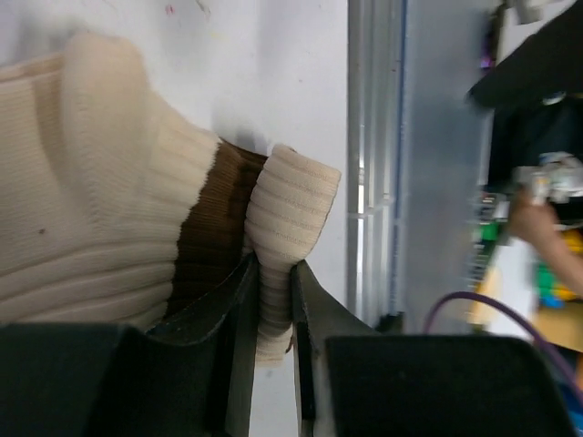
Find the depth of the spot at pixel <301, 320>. 86 mm.
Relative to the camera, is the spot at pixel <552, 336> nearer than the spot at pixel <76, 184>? Nope.
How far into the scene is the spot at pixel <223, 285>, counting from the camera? 106 mm.
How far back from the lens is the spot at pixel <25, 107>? 79 mm.
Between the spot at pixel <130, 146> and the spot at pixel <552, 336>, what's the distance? 2541 mm.
